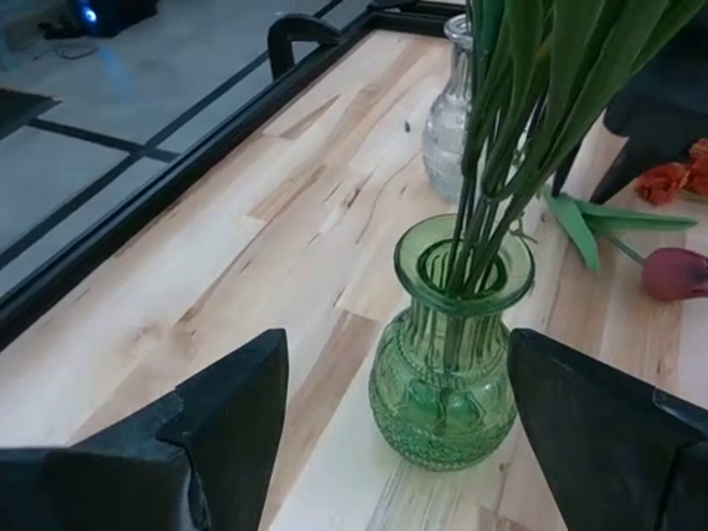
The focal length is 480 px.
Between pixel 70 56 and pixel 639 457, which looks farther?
pixel 70 56

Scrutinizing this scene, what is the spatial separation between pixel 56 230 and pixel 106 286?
162.6 cm

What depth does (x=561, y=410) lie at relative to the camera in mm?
83

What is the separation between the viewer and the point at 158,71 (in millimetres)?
2571

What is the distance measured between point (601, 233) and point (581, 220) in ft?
0.068

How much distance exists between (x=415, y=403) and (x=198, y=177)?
32.9 cm

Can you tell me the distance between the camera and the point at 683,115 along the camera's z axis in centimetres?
27.9

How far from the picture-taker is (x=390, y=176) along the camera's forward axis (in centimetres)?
44.0

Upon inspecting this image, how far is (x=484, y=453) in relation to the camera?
9.06 inches

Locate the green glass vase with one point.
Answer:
[450, 370]

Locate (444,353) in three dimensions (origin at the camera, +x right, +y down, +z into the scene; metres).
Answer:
(0.037, 0.035, 0.193)

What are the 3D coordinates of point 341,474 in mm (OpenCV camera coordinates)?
(-7, 113, 258)

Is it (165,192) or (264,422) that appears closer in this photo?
(264,422)

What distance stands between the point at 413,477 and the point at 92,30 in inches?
136.27

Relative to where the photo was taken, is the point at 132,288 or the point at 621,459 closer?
the point at 621,459

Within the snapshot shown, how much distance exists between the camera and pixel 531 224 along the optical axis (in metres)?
0.384

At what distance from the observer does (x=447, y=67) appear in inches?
23.08

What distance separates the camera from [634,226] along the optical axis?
0.370 m
